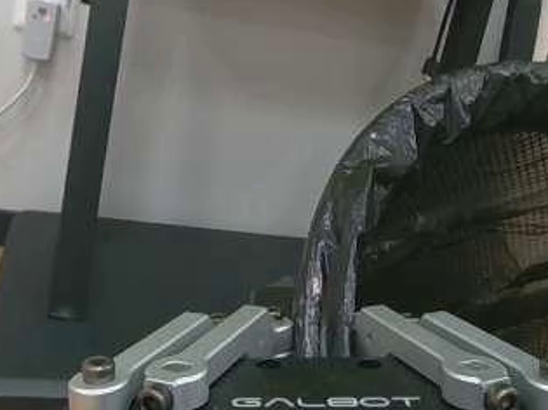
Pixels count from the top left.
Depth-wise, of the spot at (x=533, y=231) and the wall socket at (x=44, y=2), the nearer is the spot at (x=533, y=231).
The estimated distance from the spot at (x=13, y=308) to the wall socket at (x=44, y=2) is 44.1 cm.
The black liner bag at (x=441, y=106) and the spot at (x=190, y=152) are 90.3 cm apart.
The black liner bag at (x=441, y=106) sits 22.3 cm from the camera.
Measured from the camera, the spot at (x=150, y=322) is 81.9 cm away.
